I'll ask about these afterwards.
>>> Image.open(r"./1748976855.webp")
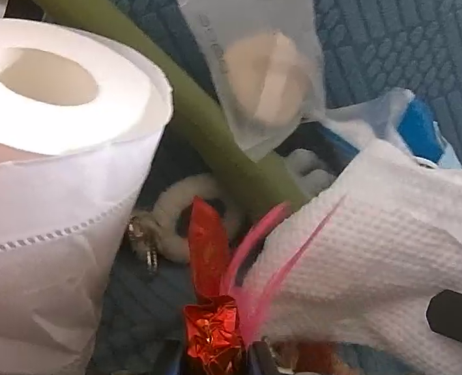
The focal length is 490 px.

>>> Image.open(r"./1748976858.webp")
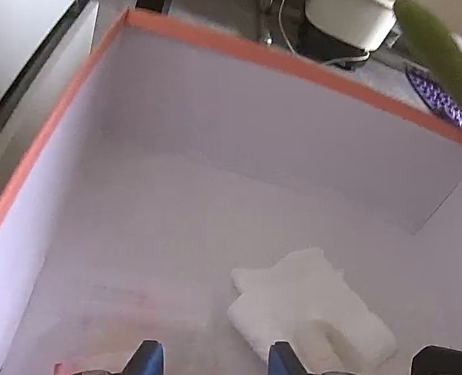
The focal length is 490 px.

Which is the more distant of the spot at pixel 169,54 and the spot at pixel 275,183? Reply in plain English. The spot at pixel 275,183 is the farther one.
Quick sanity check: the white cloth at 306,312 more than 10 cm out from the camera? Yep.
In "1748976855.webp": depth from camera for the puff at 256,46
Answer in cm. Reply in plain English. About 24.6 cm.
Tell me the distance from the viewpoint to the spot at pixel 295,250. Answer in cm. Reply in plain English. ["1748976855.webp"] The spot at pixel 295,250 sits about 19.1 cm away.
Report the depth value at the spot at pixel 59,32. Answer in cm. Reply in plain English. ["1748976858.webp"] It's 65.7 cm away.
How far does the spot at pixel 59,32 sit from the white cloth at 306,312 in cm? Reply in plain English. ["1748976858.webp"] Just about 54.2 cm.
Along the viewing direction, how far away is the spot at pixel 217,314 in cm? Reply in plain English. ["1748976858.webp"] The depth is 30.7 cm.
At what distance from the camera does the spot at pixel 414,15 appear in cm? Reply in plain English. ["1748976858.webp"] Its depth is about 30.7 cm.
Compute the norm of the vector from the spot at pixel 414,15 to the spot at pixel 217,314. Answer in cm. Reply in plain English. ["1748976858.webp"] Estimated: 23.8 cm.
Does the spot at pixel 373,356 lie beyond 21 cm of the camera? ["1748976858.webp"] Yep.
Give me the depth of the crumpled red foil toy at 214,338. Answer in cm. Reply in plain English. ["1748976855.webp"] Depth: 13.9 cm.
